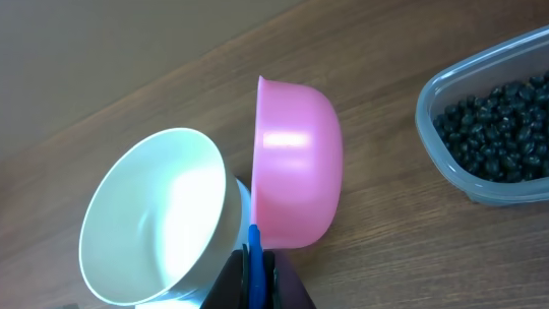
> I want to know how far the point at (13, 2) is from the camera.
About 43.6 centimeters
> Which object lies further away from the lens, the point at (146, 32) or the point at (162, 284)?
The point at (146, 32)
> How far from the camera would you say the point at (455, 144) is?
About 25.8 centimeters
> How far from the camera would you say the point at (489, 142) is?
About 24.7 centimeters
